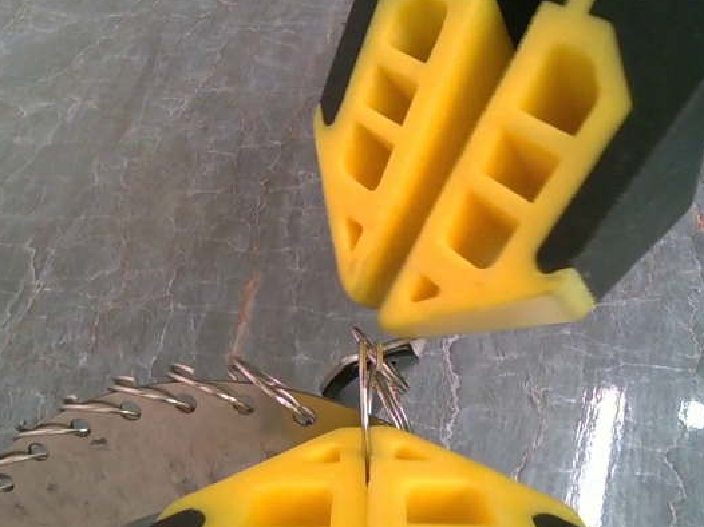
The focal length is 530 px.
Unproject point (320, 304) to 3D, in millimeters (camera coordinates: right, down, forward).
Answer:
(-13, 17, 217)

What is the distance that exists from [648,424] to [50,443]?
0.652ft

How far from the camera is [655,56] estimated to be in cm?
6.6

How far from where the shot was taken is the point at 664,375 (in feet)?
0.686

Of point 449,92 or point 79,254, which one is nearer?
point 449,92

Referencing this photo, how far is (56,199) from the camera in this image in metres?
0.237

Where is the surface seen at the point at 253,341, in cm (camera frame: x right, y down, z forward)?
(-3.9, 3.1, 20.8)

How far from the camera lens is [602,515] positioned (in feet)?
0.595

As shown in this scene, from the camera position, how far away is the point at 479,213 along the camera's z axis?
0.089 metres

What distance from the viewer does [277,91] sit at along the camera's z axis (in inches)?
11.01

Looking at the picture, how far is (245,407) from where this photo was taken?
3.96 inches

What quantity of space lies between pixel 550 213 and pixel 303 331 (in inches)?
5.79

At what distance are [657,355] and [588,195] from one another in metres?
0.175

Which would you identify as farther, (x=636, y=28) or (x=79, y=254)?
(x=79, y=254)

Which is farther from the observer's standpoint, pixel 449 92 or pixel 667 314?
pixel 667 314

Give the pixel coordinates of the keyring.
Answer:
(367, 399)

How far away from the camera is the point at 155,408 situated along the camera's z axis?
0.341ft

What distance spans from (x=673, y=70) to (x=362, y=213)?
5.4 cm
